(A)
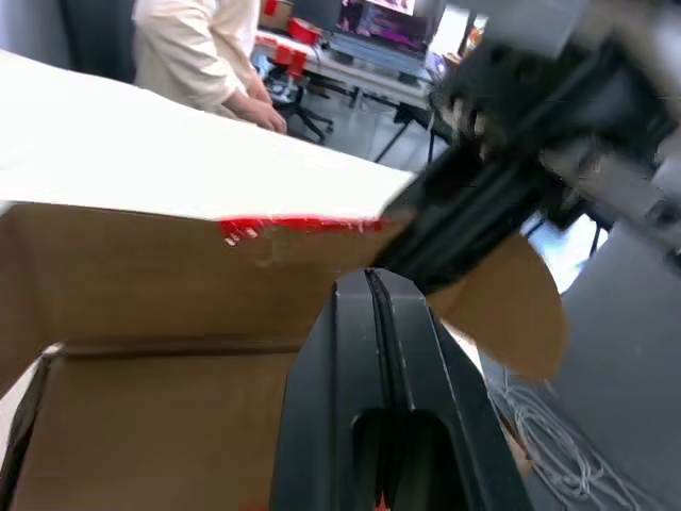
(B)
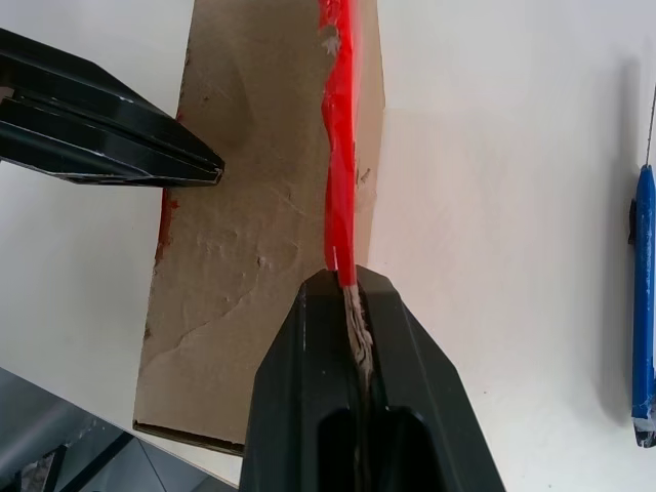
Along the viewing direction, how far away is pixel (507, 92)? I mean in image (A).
11cm
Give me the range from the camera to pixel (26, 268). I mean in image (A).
12cm
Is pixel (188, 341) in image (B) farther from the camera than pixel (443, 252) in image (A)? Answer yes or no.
no
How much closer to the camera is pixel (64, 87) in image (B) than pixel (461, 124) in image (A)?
3cm
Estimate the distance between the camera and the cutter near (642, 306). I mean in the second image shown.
15cm
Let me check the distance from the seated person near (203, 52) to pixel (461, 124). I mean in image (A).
94cm
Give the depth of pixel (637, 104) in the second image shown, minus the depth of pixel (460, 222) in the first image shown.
5cm
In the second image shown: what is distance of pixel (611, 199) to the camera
17cm
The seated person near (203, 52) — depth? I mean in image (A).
90cm
